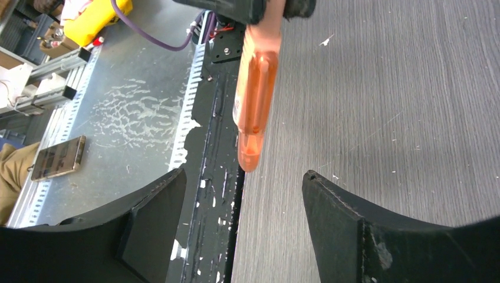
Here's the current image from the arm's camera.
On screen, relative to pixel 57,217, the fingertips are higher.
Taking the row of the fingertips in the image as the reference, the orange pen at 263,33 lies above it.
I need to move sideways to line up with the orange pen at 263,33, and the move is 0.9 centimetres to the right.
